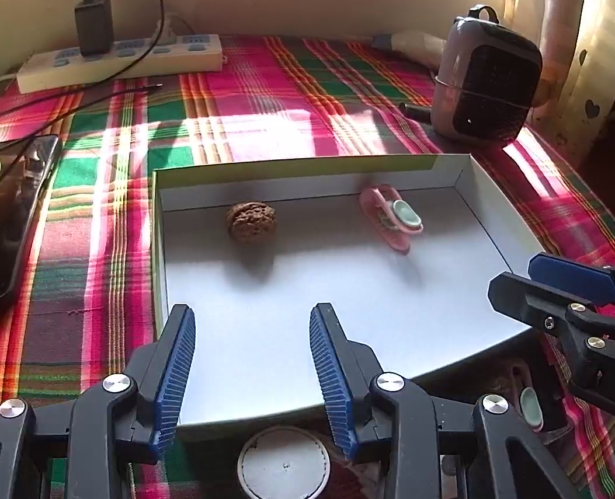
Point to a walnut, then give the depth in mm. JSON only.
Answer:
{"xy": [250, 222], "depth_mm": 198}

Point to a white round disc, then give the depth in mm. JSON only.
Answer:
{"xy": [284, 468], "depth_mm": 115}

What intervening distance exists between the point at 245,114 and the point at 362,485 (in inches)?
11.86

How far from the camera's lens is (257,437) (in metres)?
0.12

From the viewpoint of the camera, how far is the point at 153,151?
0.844ft

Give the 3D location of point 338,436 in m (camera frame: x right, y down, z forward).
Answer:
(0.009, 0.046, 0.081)

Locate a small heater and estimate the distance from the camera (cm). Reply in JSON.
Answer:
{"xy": [486, 83], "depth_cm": 29.3}

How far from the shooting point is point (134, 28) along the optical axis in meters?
0.39

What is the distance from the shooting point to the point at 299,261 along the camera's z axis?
21.4 centimetres

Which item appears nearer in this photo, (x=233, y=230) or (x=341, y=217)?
(x=233, y=230)

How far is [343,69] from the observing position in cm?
43.5

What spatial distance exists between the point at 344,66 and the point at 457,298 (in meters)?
0.36

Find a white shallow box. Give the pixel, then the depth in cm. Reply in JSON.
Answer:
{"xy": [474, 199], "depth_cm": 27.2}

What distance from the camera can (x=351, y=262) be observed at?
22.0 centimetres

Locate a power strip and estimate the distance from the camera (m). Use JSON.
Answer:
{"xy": [124, 56], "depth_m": 0.323}

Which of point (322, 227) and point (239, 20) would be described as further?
point (239, 20)

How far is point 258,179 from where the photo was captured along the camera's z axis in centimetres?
22.2

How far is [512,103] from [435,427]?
0.35m

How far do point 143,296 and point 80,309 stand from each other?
3.7 centimetres

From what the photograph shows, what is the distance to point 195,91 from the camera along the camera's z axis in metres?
0.33

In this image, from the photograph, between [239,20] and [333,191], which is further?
[239,20]

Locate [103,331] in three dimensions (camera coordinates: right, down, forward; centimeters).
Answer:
(-10.4, 4.5, 16.2)
